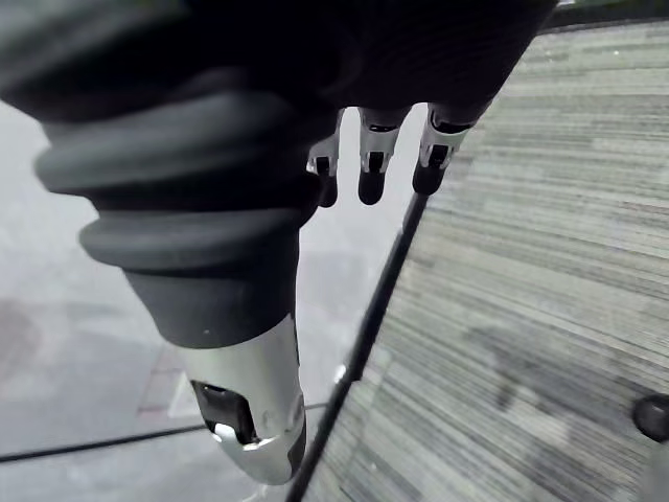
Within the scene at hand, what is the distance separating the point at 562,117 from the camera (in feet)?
2.006

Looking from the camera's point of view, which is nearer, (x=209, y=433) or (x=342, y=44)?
(x=342, y=44)

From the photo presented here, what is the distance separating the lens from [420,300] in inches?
27.56

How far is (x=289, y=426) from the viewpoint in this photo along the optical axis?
0.084 m

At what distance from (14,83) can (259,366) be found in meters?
0.060

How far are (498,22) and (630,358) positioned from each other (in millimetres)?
616

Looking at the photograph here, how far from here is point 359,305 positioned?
70.0 centimetres

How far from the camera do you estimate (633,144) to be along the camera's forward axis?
0.531m

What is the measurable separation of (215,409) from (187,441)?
500mm

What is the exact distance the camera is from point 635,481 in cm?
42.3

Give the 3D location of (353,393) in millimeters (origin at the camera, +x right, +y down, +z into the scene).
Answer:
(63, 315, 747)

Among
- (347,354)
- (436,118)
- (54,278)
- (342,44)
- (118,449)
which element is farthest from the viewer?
(347,354)

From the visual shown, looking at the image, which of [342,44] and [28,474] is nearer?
[342,44]

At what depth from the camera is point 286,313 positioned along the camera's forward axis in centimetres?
7.0

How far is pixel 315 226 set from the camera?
1.747 ft

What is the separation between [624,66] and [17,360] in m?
0.997

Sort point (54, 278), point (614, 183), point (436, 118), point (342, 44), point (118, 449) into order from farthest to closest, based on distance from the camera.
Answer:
point (614, 183)
point (118, 449)
point (54, 278)
point (436, 118)
point (342, 44)

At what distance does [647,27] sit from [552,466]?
77.9cm

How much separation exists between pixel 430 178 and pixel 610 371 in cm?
53.8

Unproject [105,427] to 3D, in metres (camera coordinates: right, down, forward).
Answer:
(-0.271, 0.202, 0.379)

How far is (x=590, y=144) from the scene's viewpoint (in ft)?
1.879

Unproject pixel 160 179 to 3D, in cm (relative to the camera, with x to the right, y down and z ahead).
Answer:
(-2.4, -1.2, 4.5)

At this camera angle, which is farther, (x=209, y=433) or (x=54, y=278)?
(x=209, y=433)
